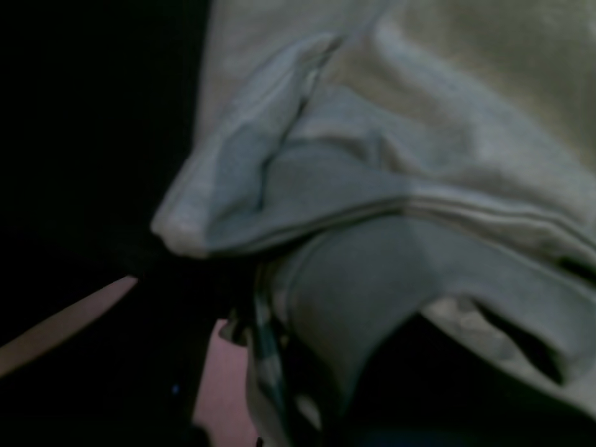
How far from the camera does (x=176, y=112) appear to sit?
19.4cm

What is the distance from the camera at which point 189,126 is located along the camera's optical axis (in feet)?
0.64

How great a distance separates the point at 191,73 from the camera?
18.5 cm

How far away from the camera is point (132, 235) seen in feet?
0.75

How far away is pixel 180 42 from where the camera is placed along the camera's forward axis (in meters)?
0.18

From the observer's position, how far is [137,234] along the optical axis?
22.8 cm

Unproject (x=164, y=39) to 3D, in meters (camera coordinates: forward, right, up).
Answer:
(0.183, -0.074, 0.103)

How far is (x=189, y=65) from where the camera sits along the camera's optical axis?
18.4cm

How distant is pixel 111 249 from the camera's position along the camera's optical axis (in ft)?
0.78
